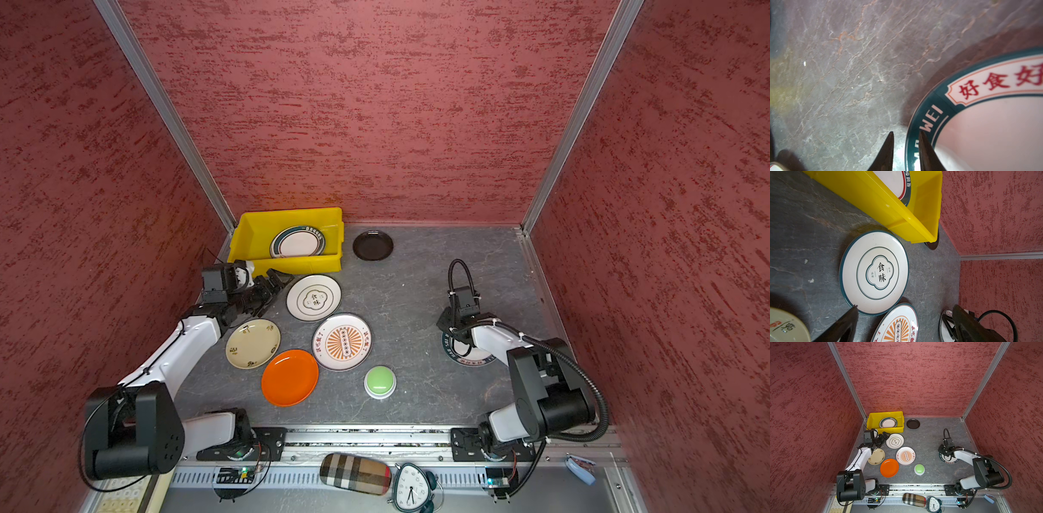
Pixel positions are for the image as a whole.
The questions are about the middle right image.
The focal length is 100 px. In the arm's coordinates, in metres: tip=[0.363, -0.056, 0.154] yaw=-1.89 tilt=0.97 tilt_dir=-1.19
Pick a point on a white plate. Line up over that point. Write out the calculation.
White plate: at (873, 273)
Going straight down, the gripper lands at: (852, 289)
Gap right in the picture ≈ 0.046 m
Gap up in the picture ≈ 0.026 m
Picture right, in the arm's axes = (cos(yaw), sin(yaw)) = (cos(-1.89), sin(-1.89)) = (-0.314, -0.949)
Picture up, in the arm's axes = (-sin(yaw), cos(yaw)) = (0.949, -0.314)
Move = gap right × picture right + gap up × picture up = 0.046 × (-0.314, -0.949) + 0.026 × (0.949, -0.314) = (0.010, -0.052) m
Target = tip + move = (0.363, -0.056) + (0.010, -0.052) = (0.373, -0.108) m
Distance to move = √(0.010² + (-0.052)²) = 0.053 m
Already lined up (within 0.02 m)? 0.053 ≥ 0.02, so no
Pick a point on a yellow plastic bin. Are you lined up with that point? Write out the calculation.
Yellow plastic bin: at (873, 200)
Going straight down, the gripper lands at: (852, 289)
Gap right in the picture ≈ 0.009 m
Gap up in the picture ≈ 0.147 m
Picture right, in the arm's axes = (cos(yaw), sin(yaw)) = (cos(-1.89), sin(-1.89)) = (-0.314, -0.949)
Picture up, in the arm's axes = (-sin(yaw), cos(yaw)) = (0.949, -0.314)
Move = gap right × picture right + gap up × picture up = 0.009 × (-0.314, -0.949) + 0.147 × (0.949, -0.314) = (0.137, -0.055) m
Target = tip + move = (0.363, -0.056) + (0.137, -0.055) = (0.500, -0.111) m
Distance to move = √(0.137² + (-0.055)²) = 0.148 m
Lined up (within 0.02 m)? 0.148 ≥ 0.02, so no
